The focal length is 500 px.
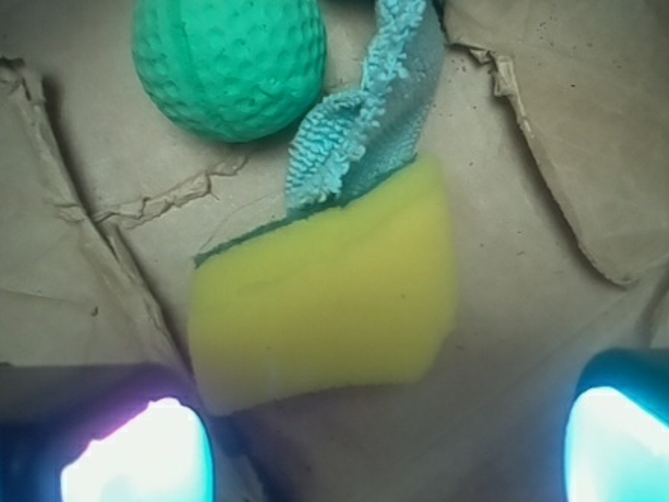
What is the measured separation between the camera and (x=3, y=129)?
0.374ft

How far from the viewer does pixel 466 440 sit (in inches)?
5.05

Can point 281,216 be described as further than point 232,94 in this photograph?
Yes

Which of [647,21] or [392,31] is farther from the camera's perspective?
[647,21]

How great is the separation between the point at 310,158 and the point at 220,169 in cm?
2.6

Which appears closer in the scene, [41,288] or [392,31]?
[392,31]

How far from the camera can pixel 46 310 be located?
120 mm

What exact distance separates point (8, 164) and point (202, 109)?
55mm

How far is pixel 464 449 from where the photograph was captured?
12.8 centimetres

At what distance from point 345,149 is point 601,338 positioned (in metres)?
0.087

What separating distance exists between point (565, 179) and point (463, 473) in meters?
0.080

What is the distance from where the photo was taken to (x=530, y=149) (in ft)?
0.402

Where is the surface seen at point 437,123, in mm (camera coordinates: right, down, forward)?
(27, -34, 129)

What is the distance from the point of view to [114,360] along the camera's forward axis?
122mm

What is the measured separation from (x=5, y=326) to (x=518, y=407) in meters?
0.128

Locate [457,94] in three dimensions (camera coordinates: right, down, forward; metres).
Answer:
(0.032, -0.041, 0.129)

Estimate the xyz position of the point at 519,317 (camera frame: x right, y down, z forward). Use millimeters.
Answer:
(48, 18, 130)

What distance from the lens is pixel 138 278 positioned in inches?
4.64

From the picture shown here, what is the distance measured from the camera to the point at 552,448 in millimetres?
128

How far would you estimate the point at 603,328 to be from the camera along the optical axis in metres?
0.129

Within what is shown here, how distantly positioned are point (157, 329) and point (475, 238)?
0.267 feet
